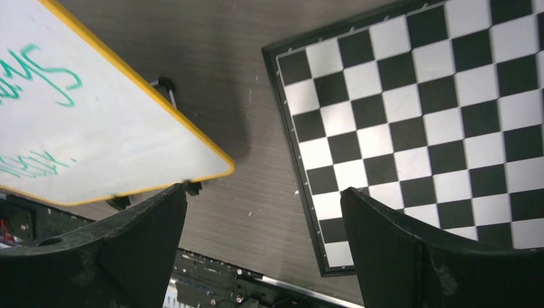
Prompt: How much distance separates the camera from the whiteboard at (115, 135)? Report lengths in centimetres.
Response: 29 cm

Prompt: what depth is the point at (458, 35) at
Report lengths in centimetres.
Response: 28 cm

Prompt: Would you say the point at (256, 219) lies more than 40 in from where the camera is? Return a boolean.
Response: false

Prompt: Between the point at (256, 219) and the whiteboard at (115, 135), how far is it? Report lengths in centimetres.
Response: 22 cm

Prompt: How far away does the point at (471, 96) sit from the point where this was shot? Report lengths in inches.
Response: 11 in

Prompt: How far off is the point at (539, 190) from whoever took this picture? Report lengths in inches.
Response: 12 in

